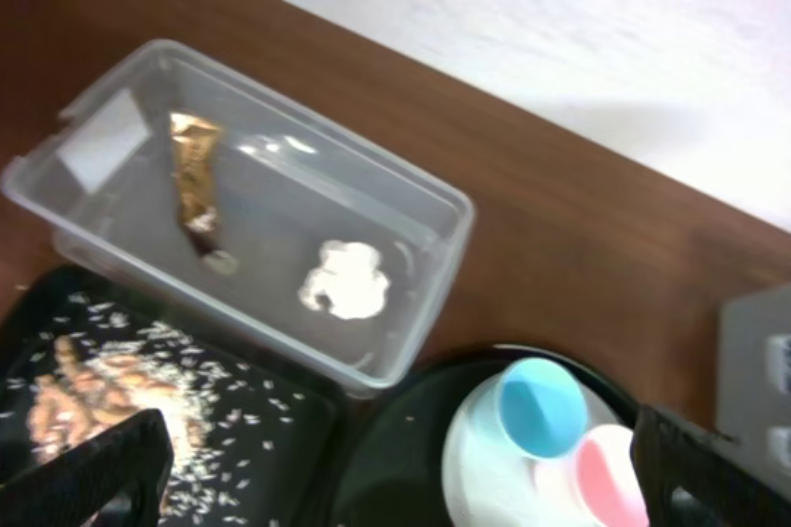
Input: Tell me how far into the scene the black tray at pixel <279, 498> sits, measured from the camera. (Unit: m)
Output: 0.383
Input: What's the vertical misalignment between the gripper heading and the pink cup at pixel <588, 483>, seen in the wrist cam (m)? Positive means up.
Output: -0.236
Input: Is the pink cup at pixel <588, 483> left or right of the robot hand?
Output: right
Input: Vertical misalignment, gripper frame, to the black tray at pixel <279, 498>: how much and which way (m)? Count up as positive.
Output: -0.267
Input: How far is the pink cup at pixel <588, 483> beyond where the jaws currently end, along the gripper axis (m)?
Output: 0.179
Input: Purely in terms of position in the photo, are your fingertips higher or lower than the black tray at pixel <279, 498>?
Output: higher
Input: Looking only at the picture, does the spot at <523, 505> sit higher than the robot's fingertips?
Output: no
